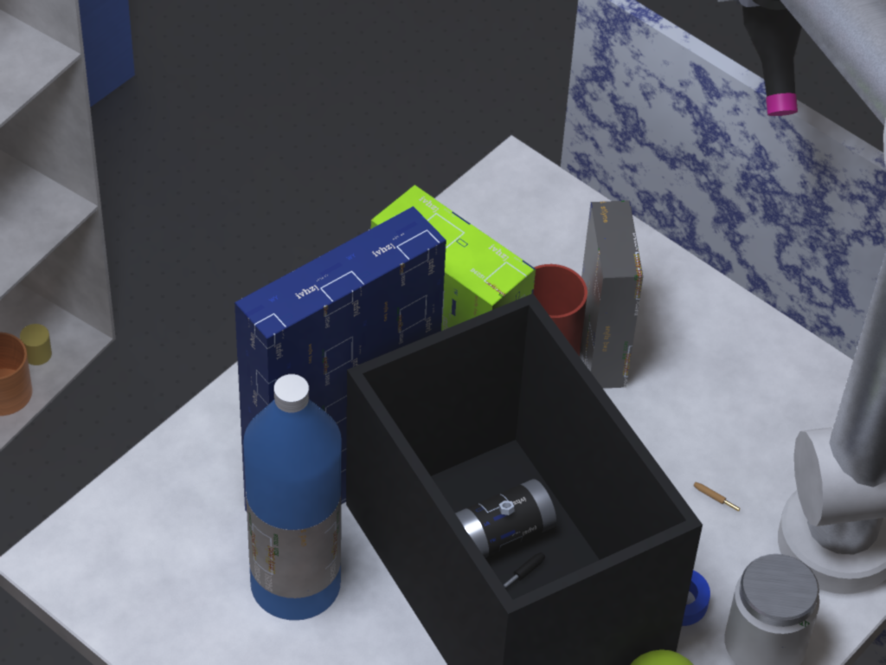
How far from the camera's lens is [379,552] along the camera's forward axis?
2404 millimetres

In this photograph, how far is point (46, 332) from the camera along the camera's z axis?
136.26 inches

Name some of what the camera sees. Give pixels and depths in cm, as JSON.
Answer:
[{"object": "plug", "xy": [715, 495], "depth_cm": 246.2}, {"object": "box", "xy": [611, 292], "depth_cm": 242.7}]

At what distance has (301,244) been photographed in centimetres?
364.5

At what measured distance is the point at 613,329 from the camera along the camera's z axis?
97.39 inches

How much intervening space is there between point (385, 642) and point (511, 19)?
1804mm

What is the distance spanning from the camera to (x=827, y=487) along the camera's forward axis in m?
2.292

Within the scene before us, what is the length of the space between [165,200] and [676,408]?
1356 millimetres

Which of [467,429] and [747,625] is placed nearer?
[747,625]

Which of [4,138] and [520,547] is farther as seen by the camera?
[4,138]

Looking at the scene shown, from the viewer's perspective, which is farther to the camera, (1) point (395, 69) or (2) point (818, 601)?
(1) point (395, 69)

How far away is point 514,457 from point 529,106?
1436 mm

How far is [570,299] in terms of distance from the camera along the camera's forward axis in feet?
8.365

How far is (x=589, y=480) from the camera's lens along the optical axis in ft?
7.742

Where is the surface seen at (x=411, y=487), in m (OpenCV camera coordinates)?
(-0.029, 0.141, 2.233)

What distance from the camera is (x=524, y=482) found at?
2419 mm

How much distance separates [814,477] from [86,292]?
1.449m

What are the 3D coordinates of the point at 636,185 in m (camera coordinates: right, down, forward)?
(0.226, -0.172, 2.873)
